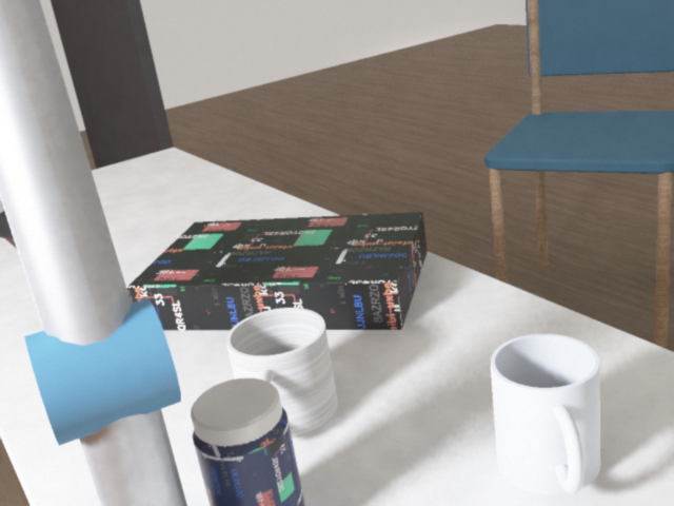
What's the camera's distance to the jar @ x=245, y=445? Report lengths in centimeters. Tell me briefly.
About 49.3 cm.
What's the camera's distance to the mug @ x=547, y=412? Report lengths in centimeters. Tell me briefly.
About 52.6 cm.
What's the camera's distance to the spot at x=127, y=122? Report lengths in centimeters. Tell me briefly.
About 205.2 cm.
